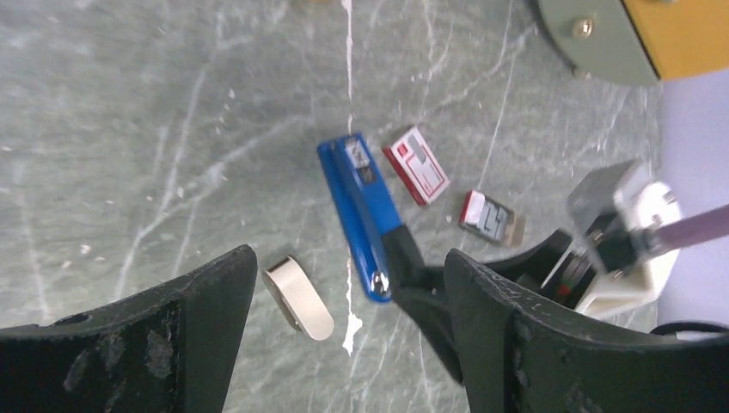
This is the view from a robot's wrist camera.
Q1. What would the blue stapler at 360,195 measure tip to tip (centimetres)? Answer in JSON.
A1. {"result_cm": 11.5}

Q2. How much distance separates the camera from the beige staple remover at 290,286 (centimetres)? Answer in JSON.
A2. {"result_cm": 27.2}

